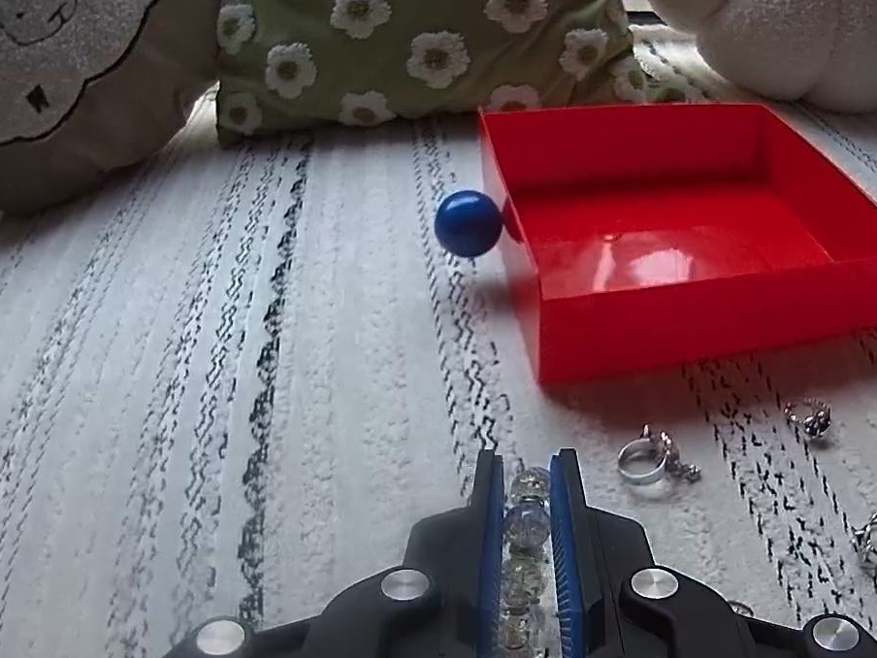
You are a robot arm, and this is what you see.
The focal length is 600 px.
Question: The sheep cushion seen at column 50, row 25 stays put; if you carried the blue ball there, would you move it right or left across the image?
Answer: Left

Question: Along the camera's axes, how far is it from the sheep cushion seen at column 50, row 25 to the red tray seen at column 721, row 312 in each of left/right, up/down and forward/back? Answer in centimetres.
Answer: 45.9 centimetres to the right, 23.3 centimetres down, 8.5 centimetres back

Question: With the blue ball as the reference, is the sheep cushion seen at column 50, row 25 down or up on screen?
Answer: Up

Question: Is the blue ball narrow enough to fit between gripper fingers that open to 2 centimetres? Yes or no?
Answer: No

